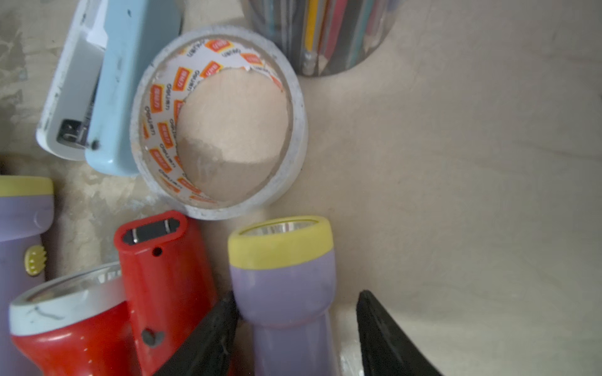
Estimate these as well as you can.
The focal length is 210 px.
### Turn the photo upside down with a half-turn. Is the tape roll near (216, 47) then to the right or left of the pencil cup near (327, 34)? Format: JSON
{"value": "right"}

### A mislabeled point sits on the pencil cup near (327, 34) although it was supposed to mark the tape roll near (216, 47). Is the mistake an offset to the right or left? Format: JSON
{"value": "right"}

